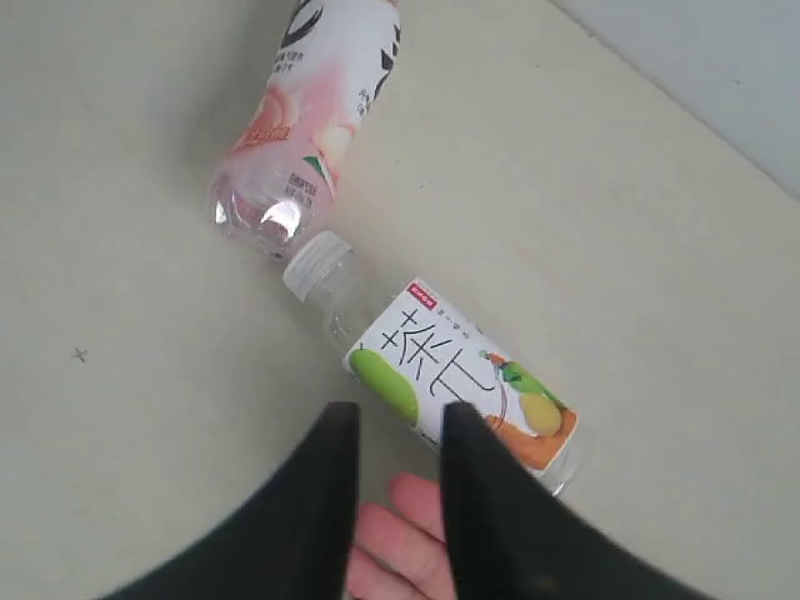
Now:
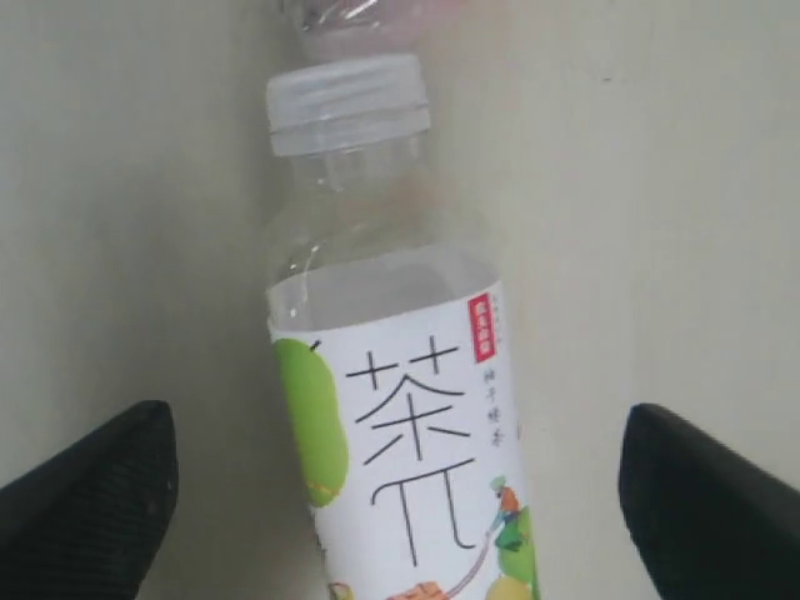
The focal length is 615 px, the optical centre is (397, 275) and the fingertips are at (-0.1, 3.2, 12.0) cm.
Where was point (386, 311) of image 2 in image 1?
[377, 314]
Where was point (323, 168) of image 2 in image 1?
[321, 287]
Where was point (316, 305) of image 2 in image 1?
[352, 333]
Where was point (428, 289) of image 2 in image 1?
[388, 297]
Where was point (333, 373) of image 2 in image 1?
[376, 351]
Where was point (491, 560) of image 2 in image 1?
[509, 389]
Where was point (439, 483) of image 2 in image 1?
[454, 367]
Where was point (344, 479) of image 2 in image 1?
[414, 394]
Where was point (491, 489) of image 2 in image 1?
[481, 357]
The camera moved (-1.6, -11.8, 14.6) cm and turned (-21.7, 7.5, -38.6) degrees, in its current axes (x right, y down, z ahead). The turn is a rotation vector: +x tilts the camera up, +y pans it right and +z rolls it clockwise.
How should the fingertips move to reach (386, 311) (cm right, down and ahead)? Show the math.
In image 1: (377, 314)
Lens distortion: small
With the camera's turn undone = (377, 314) rotated by (21.7, -7.5, 38.6) degrees = (356, 40)
Disparity in y = 40 - 311 = -271 px
Pixels from centre = 40 - 275 = -235 px
Depth = (focal length * move down - pixels from centre * move ahead) / disparity = (615 * (-11.8) - (-235) * 14.6) / (-271) = (-7257 - (-3431)) / (-271) = -3826 / (-271) = 14.1 cm
Right of the camera = (x - centre x) * depth / focal length = (386 - 397) * 14.1 / 615 = -0.3 cm
Down from the camera = (y - centre y) * depth / focal length = (311 - 275) * 14.1 / 615 = 0.8 cm
From the fingertips = (right, down, depth) - fingertips = (-0.3, 0.8, 14.1) - (-0.1, 3.2, 12.0) = (-0.2, -2.4, 2.1) cm
Would closing now pinch that exact spot? no
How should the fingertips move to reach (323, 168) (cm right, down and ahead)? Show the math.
In image 1: (321, 287)
Lens distortion: small
With the camera's turn undone = (321, 287) rotated by (21.7, -7.5, 38.6) degrees = (325, -26)
Disparity in y = -26 - 168 = -194 px
Pixels from centre = -26 - 275 = -301 px
Depth = (focal length * move down - pixels from centre * move ahead) / disparity = (615 * (-11.8) - (-301) * 14.6) / (-194) = (-7257 - (-4394.6)) / (-194) = -2862.4 / (-194) = 14.8 cm
Right of the camera = (x - centre x) * depth / focal length = (323 - 397) * 14.8 / 615 = -1.8 cm
Down from the camera = (y - centre y) * depth / focal length = (168 - 275) * 14.8 / 615 = -2.6 cm
From the fingertips = (right, down, depth) - fingertips = (-1.8, -2.6, 14.8) - (-0.1, 3.2, 12.0) = (-1.7, -5.8, 2.8) cm
Would closing now pinch that exact spot? no
